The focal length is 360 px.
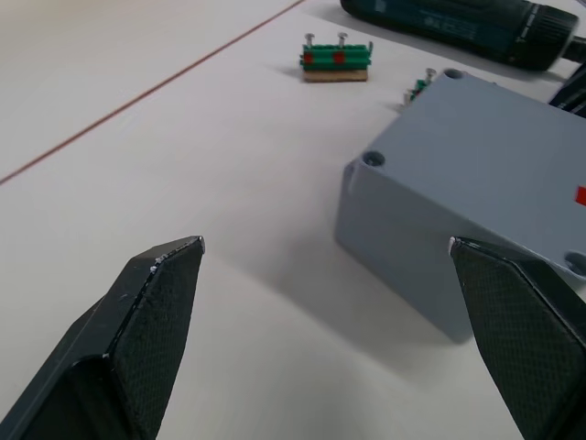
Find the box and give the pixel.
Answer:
(394,229)

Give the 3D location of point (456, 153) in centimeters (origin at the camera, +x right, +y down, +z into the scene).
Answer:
(5.5, -2.3, 12.4)

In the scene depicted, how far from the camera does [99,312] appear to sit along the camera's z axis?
63 millimetres

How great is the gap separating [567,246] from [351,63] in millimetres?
185

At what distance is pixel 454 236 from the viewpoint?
0.364ft

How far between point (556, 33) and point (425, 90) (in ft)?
0.55

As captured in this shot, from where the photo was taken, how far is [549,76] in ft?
0.87

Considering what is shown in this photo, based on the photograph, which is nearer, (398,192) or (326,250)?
(398,192)

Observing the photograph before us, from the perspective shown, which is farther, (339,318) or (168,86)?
(168,86)

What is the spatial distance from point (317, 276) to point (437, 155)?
0.07m

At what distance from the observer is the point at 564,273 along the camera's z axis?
94 mm

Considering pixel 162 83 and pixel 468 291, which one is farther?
pixel 162 83

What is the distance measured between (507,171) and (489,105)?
1.56 inches

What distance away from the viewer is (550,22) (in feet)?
0.79

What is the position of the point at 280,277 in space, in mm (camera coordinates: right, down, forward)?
(-6, 25, 162)

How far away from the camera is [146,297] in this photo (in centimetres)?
6.6

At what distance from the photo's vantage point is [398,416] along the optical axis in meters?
0.13

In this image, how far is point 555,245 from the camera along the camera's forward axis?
0.330ft
